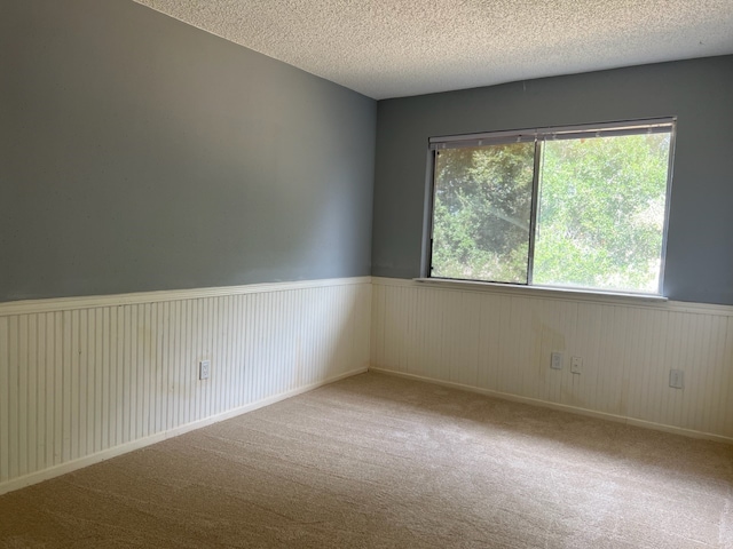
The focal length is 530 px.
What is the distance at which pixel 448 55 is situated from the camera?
3436 millimetres

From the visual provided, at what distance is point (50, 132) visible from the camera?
8.06 ft

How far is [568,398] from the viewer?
384cm

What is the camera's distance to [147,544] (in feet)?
6.63

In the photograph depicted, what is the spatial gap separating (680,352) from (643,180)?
1.17m

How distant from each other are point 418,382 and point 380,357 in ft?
1.45

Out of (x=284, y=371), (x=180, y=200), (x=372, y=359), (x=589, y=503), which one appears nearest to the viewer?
(x=589, y=503)

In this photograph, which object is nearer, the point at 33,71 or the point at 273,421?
the point at 33,71

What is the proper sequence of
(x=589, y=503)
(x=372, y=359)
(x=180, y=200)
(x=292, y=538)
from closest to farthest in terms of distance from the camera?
(x=292, y=538) < (x=589, y=503) < (x=180, y=200) < (x=372, y=359)

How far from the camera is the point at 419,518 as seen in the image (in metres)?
2.29

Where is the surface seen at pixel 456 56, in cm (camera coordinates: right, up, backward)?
(59, 143, -345)

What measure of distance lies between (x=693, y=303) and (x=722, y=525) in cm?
148

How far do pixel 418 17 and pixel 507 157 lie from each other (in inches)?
61.8

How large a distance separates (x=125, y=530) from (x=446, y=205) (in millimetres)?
3275

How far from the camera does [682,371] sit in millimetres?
3422

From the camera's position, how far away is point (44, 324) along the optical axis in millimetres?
2465

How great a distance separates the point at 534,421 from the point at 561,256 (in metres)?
1.21

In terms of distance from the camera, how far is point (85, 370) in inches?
104

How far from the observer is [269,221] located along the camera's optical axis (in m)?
3.69

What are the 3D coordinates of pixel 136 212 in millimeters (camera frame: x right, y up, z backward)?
(-1238, 336, -2844)

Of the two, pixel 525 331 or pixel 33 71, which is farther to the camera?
pixel 525 331

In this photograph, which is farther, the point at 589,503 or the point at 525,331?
the point at 525,331

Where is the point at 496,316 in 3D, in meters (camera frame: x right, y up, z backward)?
(1.02, -0.33, -4.13)
